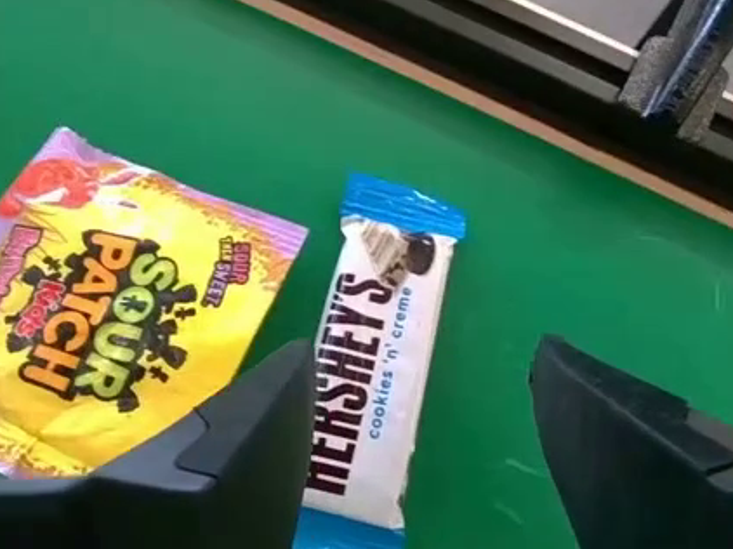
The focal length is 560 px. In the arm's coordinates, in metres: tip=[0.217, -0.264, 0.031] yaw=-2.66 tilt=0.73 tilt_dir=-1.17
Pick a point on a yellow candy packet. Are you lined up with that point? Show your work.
Yellow candy packet: at (87, 306)
Spot straight below the gripper: (412, 382)
Error right in the picture ~ -0.076 m
Error up in the picture ~ 0.015 m
Picture right, in the arm's axes = (cos(yaw), sin(yaw)) = (cos(-2.66), sin(-2.66)) = (-0.886, -0.463)
Picture up, in the arm's axes = (-sin(yaw), cos(yaw)) = (0.463, -0.886)
Move = error right * picture right + error up * picture up = -0.076 * (-0.886, -0.463) + 0.015 * (0.463, -0.886) = (0.074, 0.022) m
Goal = tip + move = (0.217, -0.264) + (0.074, 0.022) = (0.291, -0.242) m
Distance to move = sqrt(0.074**2 + 0.022**2) = 0.077 m
Lined up (within 0.02 m)? 0.077 >= 0.02, so no
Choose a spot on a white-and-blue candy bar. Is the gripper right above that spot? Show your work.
White-and-blue candy bar: at (376, 384)
Spot straight below the gripper: (412, 382)
Error right in the picture ~ -0.009 m
Error up in the picture ~ -0.001 m
Picture right, in the arm's axes = (cos(yaw), sin(yaw)) = (cos(-2.66), sin(-2.66)) = (-0.886, -0.463)
Picture up, in the arm's axes = (-sin(yaw), cos(yaw)) = (0.463, -0.886)
Move = error right * picture right + error up * picture up = -0.009 * (-0.886, -0.463) + (-0.001) * (0.463, -0.886) = (0.008, 0.005) m
Goal = tip + move = (0.217, -0.264) + (0.008, 0.005) = (0.225, -0.259) m
Distance to move = sqrt(0.008**2 + 0.005**2) = 0.009 m
Lined up (within 0.02 m)? 0.009 < 0.02, so yes
